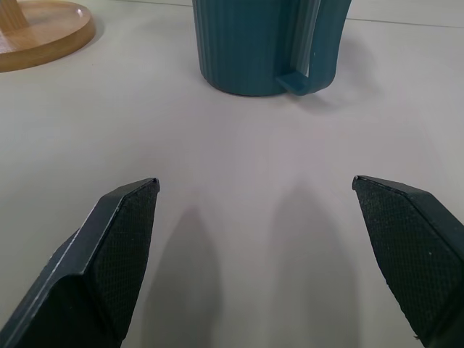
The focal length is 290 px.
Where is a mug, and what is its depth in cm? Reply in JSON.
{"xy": [261, 46], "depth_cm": 16.6}
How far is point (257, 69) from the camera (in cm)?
17.6
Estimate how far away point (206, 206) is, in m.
0.131
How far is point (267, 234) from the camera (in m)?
0.121
